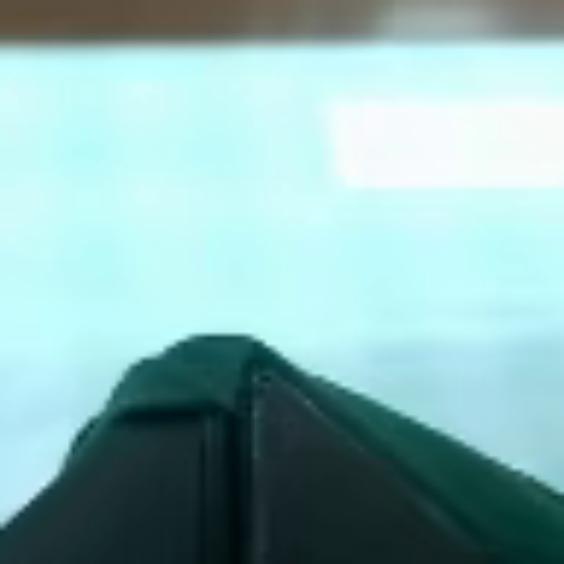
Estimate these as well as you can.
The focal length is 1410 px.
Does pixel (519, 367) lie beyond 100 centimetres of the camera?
no
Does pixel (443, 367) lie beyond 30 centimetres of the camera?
yes
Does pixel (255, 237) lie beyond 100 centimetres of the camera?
no
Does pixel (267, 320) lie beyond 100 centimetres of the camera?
no
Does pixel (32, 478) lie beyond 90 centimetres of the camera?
no
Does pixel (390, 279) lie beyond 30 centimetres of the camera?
yes
